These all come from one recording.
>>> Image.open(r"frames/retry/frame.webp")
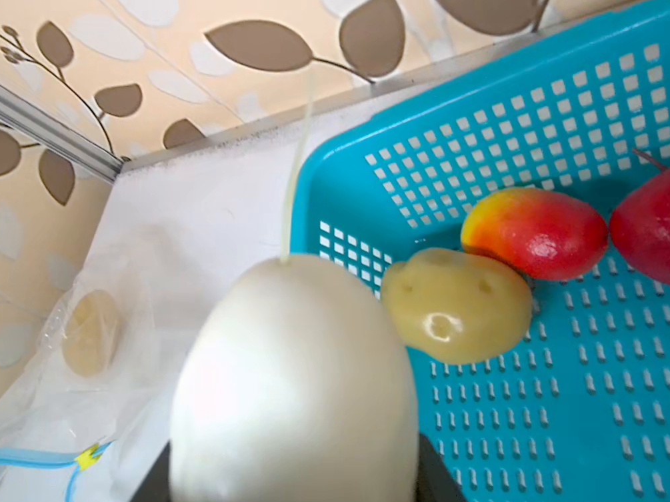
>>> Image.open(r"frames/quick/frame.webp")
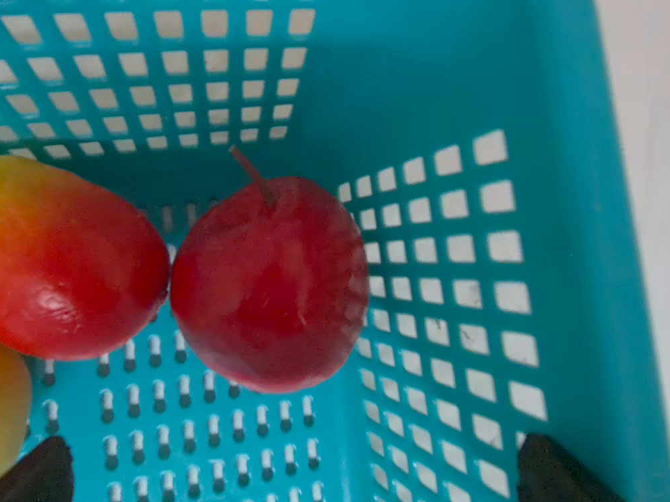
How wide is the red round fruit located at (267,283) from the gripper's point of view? 2.3 inches
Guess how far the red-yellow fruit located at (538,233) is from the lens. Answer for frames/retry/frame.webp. 10.3 inches
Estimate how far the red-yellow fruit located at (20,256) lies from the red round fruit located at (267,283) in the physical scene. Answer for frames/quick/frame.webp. 2.6 inches
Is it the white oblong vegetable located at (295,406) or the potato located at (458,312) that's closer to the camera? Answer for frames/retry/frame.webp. the white oblong vegetable
